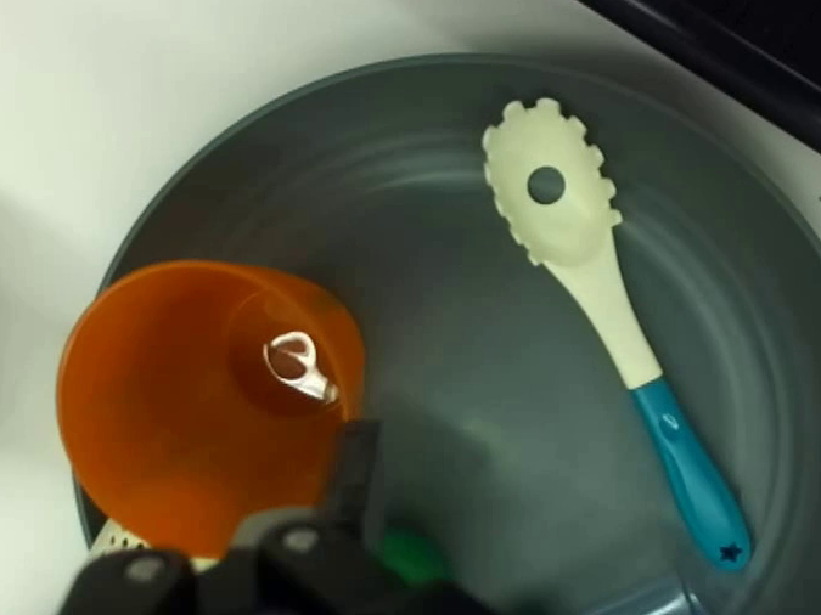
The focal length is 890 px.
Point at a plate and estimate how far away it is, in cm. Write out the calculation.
Location: (443, 337)
Edge pixels: (406, 524), (725, 144)
Span in the image = √((725 - 406)² + (524 - 144)²) = 496 px
Actual span ≈ 16.4 cm
Distance = focal length × actual span / span in the image = 890 × 16.4 / 496 = 29.4 cm
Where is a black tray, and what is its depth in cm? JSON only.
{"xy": [723, 57], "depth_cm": 24.8}
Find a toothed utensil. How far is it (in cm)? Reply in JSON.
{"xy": [613, 317], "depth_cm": 28.3}
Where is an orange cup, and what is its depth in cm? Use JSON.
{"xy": [175, 408], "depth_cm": 27.0}
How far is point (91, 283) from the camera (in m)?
0.314
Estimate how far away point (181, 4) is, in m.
0.292
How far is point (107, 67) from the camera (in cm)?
29.8
